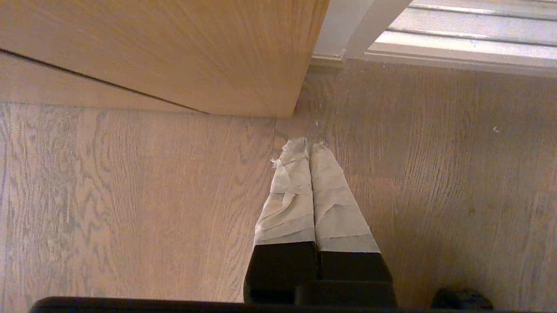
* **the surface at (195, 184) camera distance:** 21.8 inches
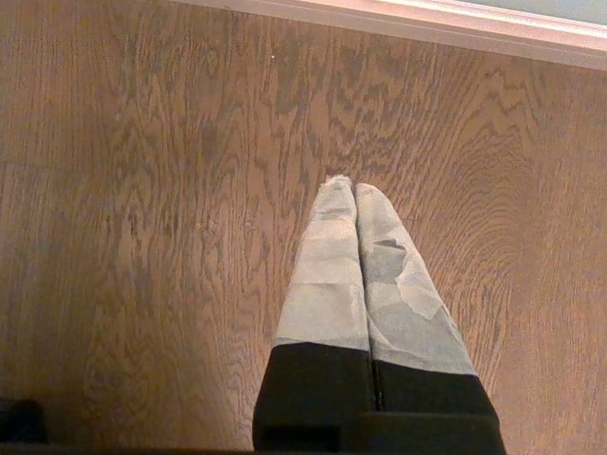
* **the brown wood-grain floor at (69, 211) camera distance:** 21.5 inches
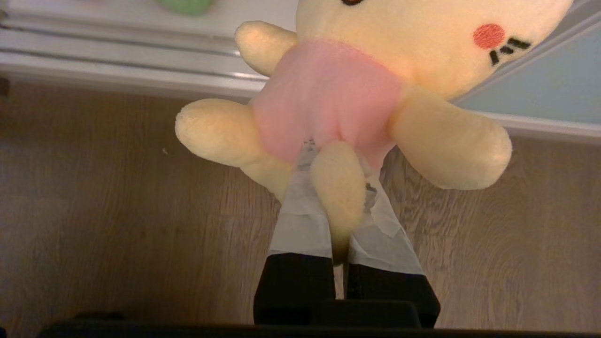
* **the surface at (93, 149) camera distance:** 22.8 inches
